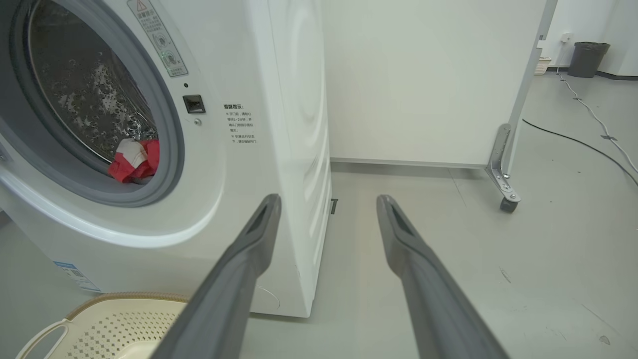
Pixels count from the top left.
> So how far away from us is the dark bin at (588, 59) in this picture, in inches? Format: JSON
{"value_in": 82.8}
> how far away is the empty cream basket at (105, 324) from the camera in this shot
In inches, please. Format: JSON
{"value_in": 17.3}
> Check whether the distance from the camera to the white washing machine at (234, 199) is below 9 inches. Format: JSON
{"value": false}
